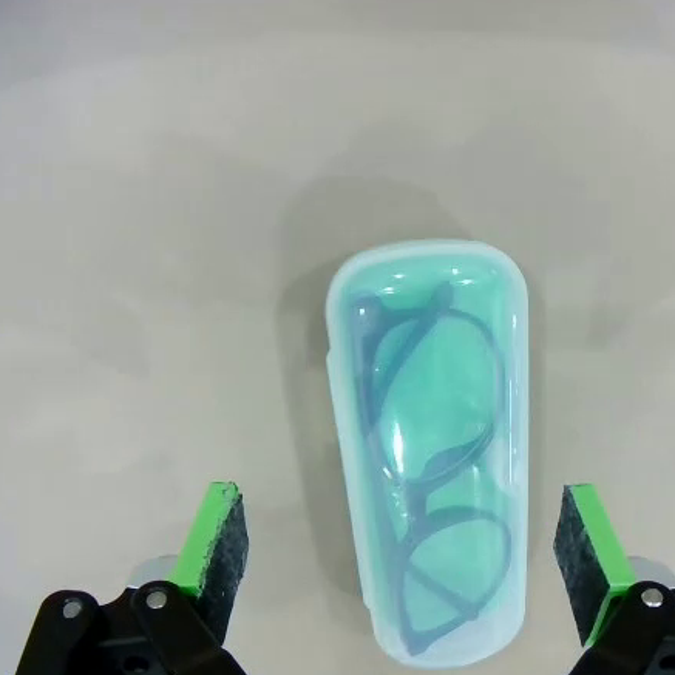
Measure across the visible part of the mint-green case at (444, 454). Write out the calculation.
Physical size ≈ 6.4 cm
Edge pixels: (342, 454), (525, 454)
Size in the image = 525 − 342 = 183 px
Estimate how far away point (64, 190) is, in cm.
15.9
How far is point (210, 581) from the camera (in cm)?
10.2
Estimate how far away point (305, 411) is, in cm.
19.4
